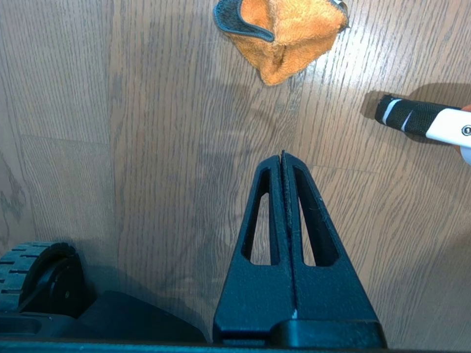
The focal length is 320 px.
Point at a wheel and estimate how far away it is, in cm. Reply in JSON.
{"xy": [26, 263], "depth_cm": 40.6}
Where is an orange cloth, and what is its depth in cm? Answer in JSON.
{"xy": [281, 31], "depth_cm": 32.2}
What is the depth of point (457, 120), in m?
0.297
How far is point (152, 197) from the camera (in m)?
0.465
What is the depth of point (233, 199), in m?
0.462
